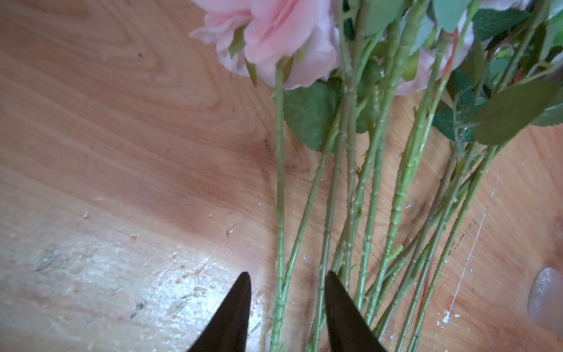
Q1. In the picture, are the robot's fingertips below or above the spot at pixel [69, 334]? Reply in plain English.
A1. In the picture, the robot's fingertips are above the spot at pixel [69, 334].

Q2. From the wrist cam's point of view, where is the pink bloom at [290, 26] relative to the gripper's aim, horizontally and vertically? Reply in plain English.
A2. Correction is 0.002 metres right and 0.098 metres up.

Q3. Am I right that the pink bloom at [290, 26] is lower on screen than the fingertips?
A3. No.

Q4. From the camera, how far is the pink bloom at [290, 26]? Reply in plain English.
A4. The pink bloom at [290, 26] sits about 0.068 metres away.

